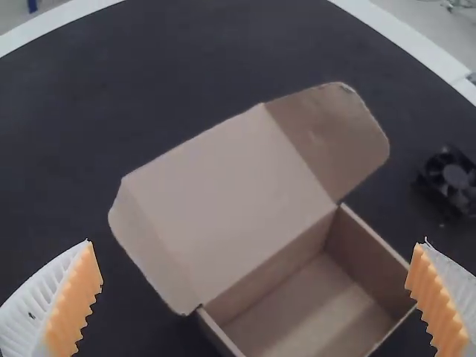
<question>If someone who confuses left with right were asked to point at the object on the left here, which would they point at, the lid located at <204, 213> or the fan located at <447, 178>?</question>
<answer>the fan</answer>
<question>Which direction, right or left, is a sideways-moving arm going if it passes over the lid located at <204, 213> before the fan located at <447, 178>?</question>
<answer>right</answer>
